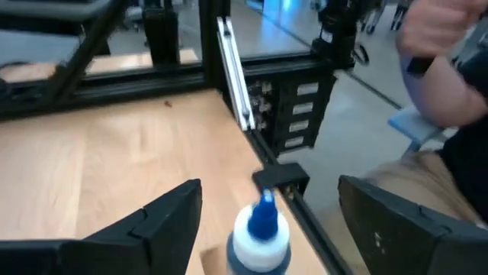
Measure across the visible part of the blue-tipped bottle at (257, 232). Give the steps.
Physical size ~ 2.7 cm
Opposite edges: (232, 232), (289, 232)
Size in the image = 289 - 232 = 57 px
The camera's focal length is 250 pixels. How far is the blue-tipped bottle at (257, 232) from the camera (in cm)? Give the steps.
Depth = focal length * physical size / size in the image = 250 * 2.7 / 57 = 11.8 cm
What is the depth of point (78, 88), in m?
0.346
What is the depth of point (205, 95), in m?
0.386
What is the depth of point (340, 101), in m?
2.009
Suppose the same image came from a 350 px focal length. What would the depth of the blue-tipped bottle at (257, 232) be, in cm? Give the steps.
Depth = focal length * physical size / size in the image = 350 * 2.7 / 57 = 16.6 cm
